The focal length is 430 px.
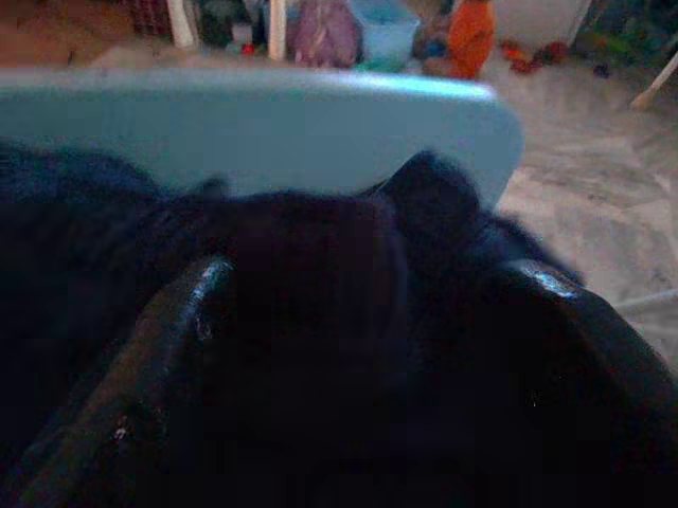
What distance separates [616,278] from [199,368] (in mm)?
1179

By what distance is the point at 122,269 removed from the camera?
0.108 metres

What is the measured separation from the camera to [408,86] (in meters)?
0.255

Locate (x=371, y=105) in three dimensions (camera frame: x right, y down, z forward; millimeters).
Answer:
(16, -86, 250)

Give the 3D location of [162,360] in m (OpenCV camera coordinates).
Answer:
(-0.027, 0.016, 0.063)

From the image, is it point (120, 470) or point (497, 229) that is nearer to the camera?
point (120, 470)

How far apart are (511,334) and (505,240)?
3.9 cm

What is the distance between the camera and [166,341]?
0.066 metres

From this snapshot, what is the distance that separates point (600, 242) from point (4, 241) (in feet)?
4.167

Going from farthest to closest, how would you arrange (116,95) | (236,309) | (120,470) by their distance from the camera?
(116,95) → (236,309) → (120,470)

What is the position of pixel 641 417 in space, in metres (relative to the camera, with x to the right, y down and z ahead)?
(0.040, 0.022, 0.058)

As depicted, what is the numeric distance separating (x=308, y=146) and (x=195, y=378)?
20.2 cm

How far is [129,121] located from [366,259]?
19.2cm

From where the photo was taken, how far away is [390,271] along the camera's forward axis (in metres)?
0.094

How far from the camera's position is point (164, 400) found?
0.061m

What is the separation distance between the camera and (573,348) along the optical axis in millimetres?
70

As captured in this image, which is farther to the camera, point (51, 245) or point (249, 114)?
point (249, 114)

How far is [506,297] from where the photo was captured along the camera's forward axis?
9.1cm

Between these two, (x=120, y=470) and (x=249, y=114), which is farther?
(x=249, y=114)

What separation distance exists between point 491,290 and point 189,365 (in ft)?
0.212

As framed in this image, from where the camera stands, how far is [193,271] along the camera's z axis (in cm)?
8.9

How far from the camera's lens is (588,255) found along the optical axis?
42.63 inches

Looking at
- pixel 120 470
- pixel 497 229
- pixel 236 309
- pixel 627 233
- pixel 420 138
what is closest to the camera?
pixel 120 470
